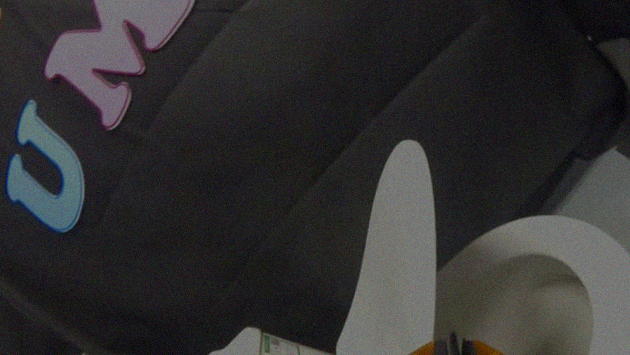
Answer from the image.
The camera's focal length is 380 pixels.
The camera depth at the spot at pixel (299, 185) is 92.0 centimeters.
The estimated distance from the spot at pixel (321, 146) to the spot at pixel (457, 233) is 50.1 centimeters.
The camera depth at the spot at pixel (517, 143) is 92.4 centimeters.
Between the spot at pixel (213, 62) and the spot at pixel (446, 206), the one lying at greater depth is the spot at pixel (446, 206).
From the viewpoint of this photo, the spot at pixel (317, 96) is 83.4 centimeters away.
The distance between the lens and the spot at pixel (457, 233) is 103.1 centimeters.
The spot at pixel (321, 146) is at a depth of 88.2 centimeters.
